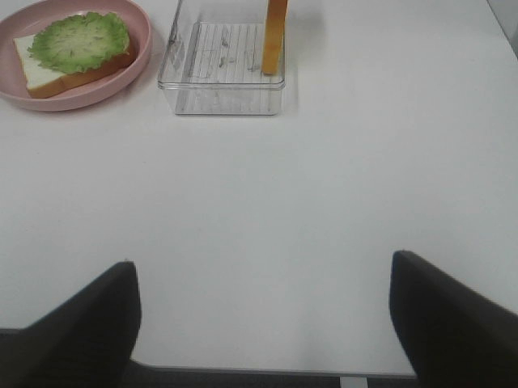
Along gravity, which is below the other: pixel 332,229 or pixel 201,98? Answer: pixel 332,229
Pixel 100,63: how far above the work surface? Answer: 1.0 in
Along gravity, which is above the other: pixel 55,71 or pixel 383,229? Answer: pixel 55,71
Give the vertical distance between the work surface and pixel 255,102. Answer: 0.8 in
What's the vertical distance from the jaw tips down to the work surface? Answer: 8.3 in
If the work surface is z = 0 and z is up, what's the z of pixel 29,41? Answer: 0.8 in
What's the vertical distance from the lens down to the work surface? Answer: 12.9 in
